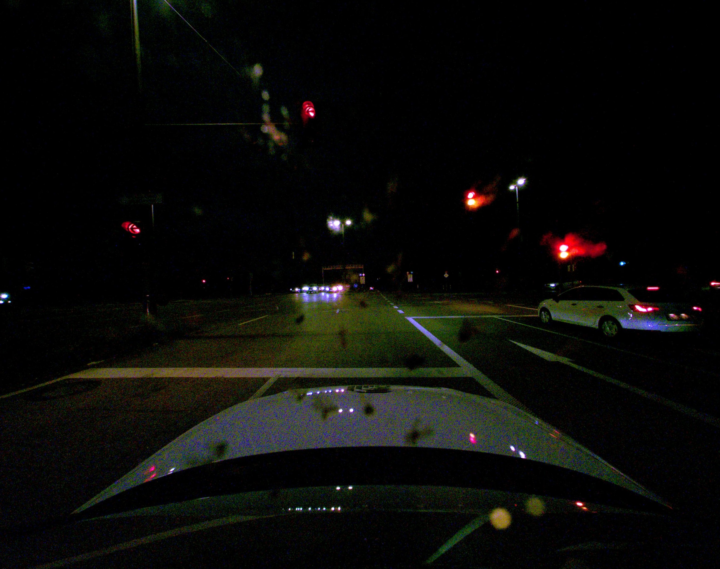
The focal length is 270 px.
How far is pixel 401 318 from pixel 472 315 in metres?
3.36

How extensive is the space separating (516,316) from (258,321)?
11176 mm

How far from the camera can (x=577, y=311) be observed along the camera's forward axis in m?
8.06

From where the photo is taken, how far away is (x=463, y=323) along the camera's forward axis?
32.6ft

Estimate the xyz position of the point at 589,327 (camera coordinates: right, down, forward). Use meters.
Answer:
(6.49, 1.27, 7.80)

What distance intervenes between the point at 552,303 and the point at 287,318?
34.6 feet

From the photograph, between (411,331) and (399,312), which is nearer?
(411,331)

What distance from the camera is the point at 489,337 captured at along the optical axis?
736 centimetres

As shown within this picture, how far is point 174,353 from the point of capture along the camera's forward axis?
617cm

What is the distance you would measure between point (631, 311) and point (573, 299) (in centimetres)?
175

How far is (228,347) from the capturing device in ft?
22.0

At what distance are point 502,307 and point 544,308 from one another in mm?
6585

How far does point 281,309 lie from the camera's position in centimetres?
1696

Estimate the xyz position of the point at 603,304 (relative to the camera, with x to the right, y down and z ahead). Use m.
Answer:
(6.36, 0.57, 7.19)

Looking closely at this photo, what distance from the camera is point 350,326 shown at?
31.6 feet

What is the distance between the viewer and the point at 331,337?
25.4 ft

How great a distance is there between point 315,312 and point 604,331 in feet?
40.0

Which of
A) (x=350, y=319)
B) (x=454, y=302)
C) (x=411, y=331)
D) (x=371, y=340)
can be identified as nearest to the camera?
(x=371, y=340)

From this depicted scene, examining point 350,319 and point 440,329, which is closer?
point 440,329

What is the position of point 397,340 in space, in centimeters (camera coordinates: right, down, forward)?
(88, 152, 722)

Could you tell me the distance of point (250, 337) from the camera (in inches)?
313

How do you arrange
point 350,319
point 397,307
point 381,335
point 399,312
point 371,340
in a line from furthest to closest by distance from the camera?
point 397,307
point 399,312
point 350,319
point 381,335
point 371,340

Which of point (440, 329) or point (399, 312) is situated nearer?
point (440, 329)
